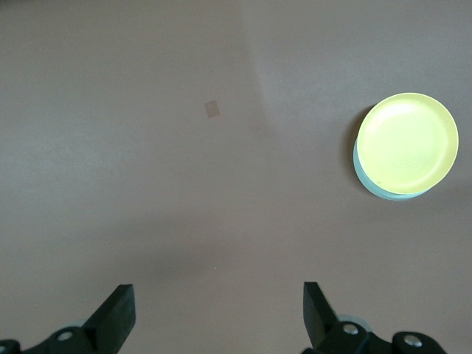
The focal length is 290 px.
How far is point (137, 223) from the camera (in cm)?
57.3
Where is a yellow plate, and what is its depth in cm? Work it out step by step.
Pixel: (408, 136)
Edges: (408, 93), (408, 193)
Size in the image = 193 − 93 = 100 px
Real size ≈ 18.3 cm
Distance = focal length × real size / size in the image = 290 × 18.3 / 100 = 53.1 cm
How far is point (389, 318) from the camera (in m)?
0.58
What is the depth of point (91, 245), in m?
0.58
